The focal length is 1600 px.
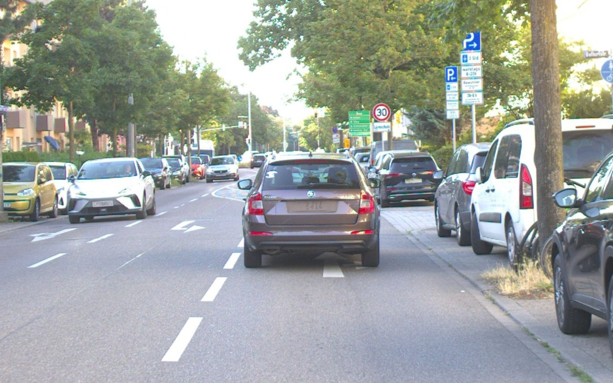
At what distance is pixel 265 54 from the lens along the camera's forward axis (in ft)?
208

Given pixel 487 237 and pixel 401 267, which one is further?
pixel 487 237

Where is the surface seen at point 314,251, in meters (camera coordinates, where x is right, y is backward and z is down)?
(0.10, -19.14, 0.71)

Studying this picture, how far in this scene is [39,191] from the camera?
39841 millimetres

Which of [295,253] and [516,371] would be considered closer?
[516,371]

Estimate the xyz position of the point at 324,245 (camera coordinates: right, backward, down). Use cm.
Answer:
(22, -1909, 64)

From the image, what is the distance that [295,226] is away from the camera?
62.8 ft

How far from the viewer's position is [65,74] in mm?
49311

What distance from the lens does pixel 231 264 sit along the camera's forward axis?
21.0 meters

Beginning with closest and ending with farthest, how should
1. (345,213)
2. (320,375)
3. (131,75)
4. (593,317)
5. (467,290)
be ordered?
1. (320,375)
2. (593,317)
3. (467,290)
4. (345,213)
5. (131,75)

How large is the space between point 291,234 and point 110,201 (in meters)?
19.2

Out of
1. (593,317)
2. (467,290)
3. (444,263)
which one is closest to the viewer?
(593,317)

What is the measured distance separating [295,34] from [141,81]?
6397mm

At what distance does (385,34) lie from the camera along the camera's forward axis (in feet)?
171

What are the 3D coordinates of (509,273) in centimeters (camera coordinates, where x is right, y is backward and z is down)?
(229, -1806, 92)

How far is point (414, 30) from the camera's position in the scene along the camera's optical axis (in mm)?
53720

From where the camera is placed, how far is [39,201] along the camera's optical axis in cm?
3954

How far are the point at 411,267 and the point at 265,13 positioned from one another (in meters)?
41.4

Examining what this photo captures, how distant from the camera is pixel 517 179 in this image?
19.7 metres

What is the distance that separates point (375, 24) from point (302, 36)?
9.69 metres

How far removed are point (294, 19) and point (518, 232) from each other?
143ft

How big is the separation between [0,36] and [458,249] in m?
22.3

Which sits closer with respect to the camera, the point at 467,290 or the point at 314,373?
the point at 314,373
